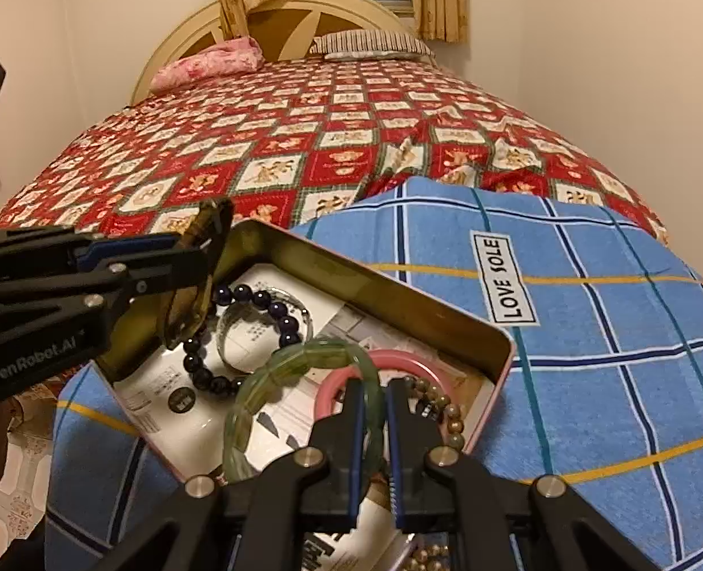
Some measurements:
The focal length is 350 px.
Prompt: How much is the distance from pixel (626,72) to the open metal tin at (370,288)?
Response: Around 1647 mm.

